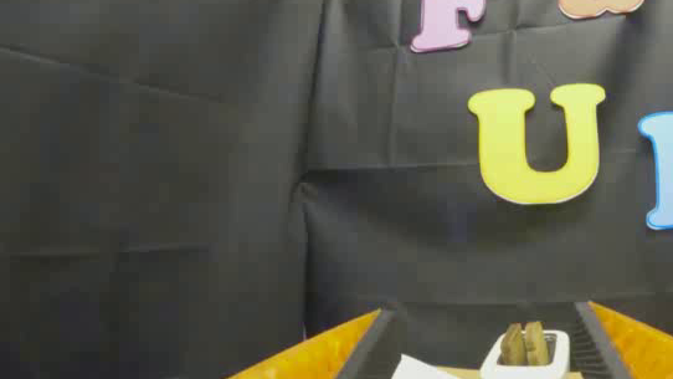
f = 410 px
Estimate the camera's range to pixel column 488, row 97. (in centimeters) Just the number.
90.1
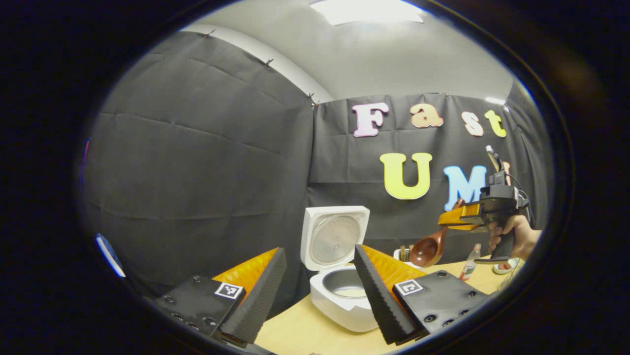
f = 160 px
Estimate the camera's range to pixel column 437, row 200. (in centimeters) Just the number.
73.0
